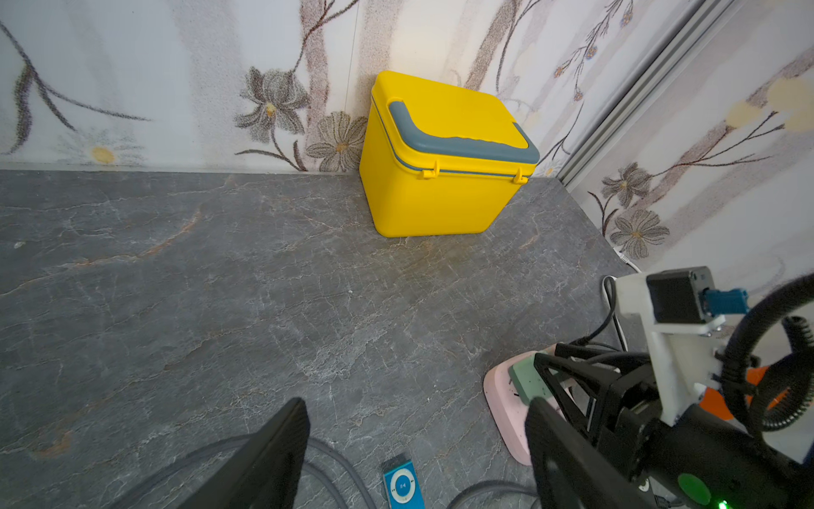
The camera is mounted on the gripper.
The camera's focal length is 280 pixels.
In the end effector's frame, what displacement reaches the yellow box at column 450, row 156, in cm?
4.3 right, then 3.2 up, then 27.5 forward
